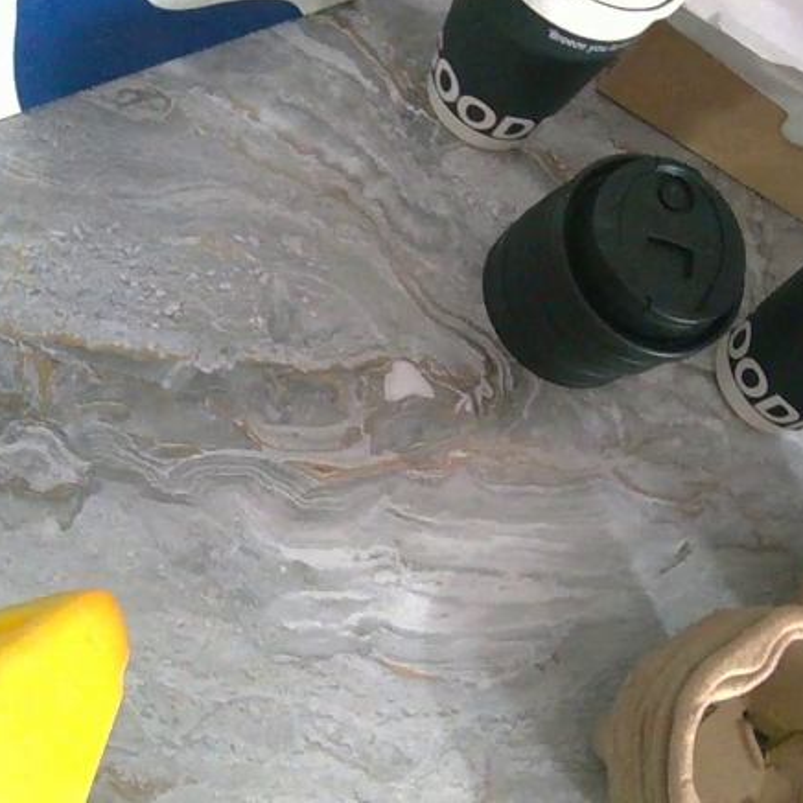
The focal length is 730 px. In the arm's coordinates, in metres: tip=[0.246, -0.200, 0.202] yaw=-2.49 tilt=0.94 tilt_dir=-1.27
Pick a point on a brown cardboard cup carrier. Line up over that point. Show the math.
Brown cardboard cup carrier: pixel (759, 711)
Going straight down, the gripper lands at: (257, 662)
Gap right in the image: about 0.189 m
Gap up in the image: about -0.016 m
Image right, in the arm's axes = (cos(yaw), sin(yaw)) = (cos(-2.49), sin(-2.49)) = (-0.795, -0.606)
Image up, in the arm's axes = (-sin(yaw), cos(yaw)) = (0.606, -0.795)
Move = gap right * image right + gap up * image up = 0.189 * (-0.795, -0.606) + (-0.016) * (0.606, -0.795) = (-0.160, -0.102) m
New position = tip + move = (0.246, -0.200) + (-0.160, -0.102) = (0.086, -0.302) m
Distance to move = sqrt((-0.160)^2 + (-0.102)^2) = 0.190 m
Lined up already (within 0.02 m)? 0.190 >= 0.02, so no
